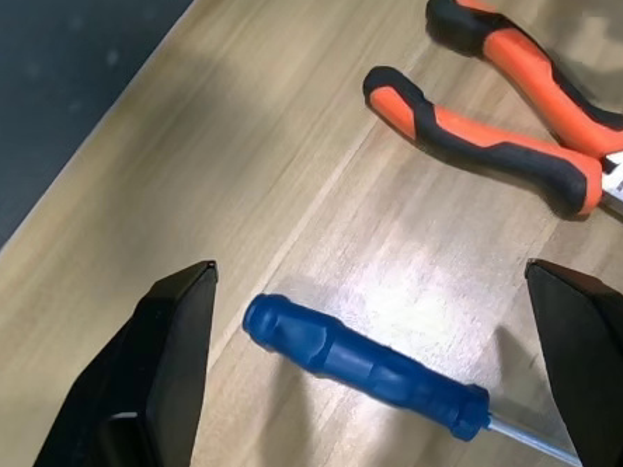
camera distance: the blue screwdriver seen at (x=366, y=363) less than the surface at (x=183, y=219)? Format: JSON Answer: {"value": true}
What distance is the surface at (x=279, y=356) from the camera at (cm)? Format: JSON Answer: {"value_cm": 20.0}
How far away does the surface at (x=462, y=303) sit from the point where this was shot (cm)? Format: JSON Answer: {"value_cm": 19.0}
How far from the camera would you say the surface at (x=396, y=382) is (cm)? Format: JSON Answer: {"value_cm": 17.7}
